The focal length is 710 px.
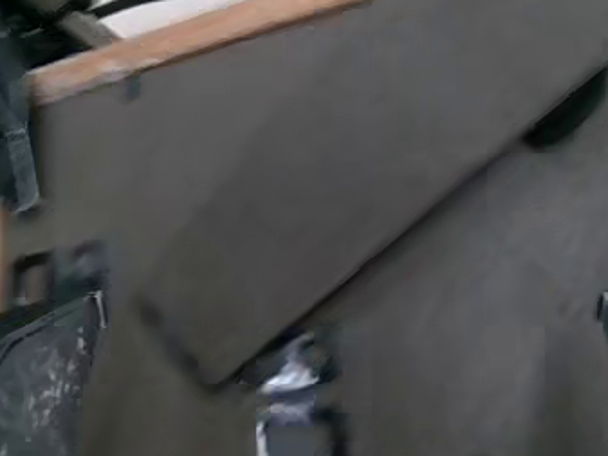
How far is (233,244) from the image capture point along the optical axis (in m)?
0.144

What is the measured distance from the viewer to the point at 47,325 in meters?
0.084

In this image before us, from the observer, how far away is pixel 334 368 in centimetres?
13.0

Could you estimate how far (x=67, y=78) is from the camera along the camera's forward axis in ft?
0.614

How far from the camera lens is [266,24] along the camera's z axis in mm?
165

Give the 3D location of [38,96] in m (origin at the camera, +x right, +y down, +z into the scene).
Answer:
(-0.070, -0.035, 0.189)

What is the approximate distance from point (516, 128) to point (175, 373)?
0.080 meters

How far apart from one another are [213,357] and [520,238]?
0.201 ft

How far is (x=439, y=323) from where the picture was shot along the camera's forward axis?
0.126m

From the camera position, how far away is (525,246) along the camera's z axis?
12.7 cm

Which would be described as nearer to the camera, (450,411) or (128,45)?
(450,411)

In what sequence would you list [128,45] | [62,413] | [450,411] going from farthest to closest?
[128,45], [450,411], [62,413]

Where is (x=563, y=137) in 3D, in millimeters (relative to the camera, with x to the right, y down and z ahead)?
(48, -17, 132)

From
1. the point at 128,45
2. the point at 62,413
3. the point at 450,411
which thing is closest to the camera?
the point at 62,413

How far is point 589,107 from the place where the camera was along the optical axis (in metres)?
0.132

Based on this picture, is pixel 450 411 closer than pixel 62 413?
No

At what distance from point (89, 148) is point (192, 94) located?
0.096 feet

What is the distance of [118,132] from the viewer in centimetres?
17.2

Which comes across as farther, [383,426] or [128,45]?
[128,45]

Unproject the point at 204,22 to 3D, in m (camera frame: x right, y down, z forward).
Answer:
(-0.024, -0.050, 0.175)

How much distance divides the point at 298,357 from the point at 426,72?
0.199ft

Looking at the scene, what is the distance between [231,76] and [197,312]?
57 millimetres
